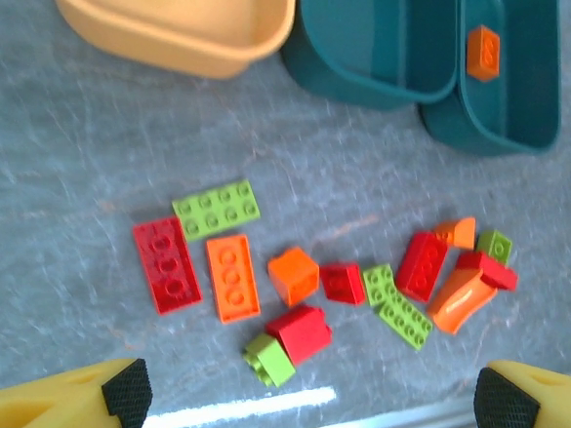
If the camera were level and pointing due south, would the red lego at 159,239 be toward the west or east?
East
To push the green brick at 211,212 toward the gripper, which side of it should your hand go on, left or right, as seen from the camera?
Left
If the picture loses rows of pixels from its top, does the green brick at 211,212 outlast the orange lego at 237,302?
No
